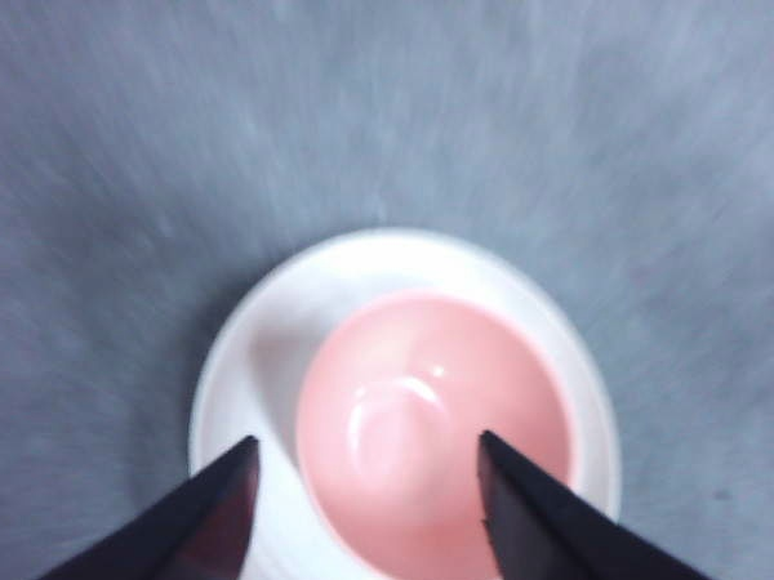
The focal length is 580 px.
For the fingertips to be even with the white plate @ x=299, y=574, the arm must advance 9 centimetres.
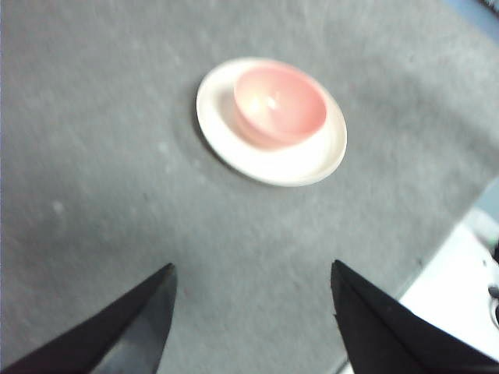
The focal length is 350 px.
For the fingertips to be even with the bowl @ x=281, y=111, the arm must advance 38 centimetres.
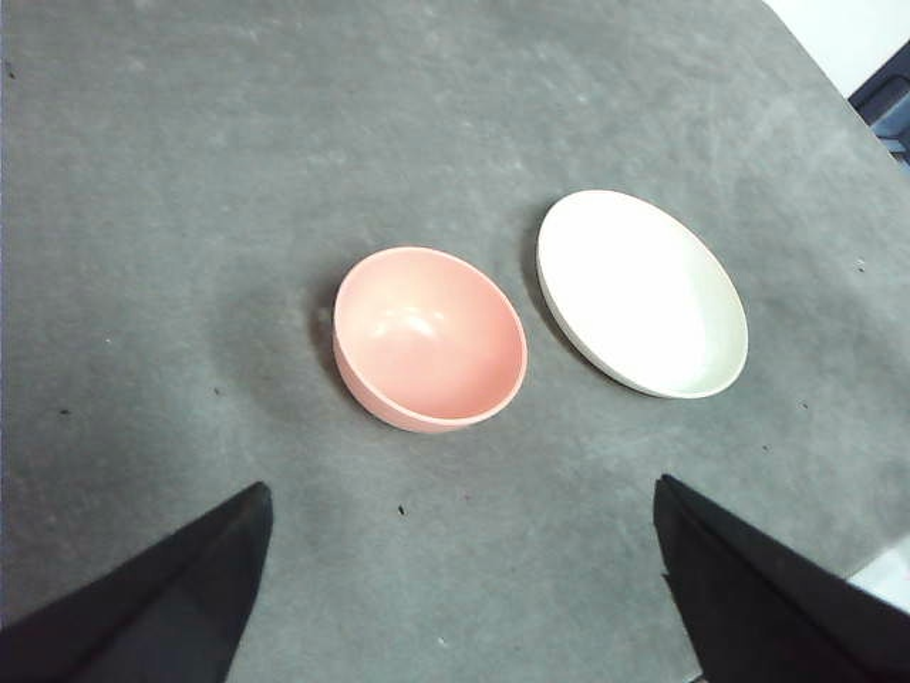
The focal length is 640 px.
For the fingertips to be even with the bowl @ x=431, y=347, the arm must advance 30 centimetres.
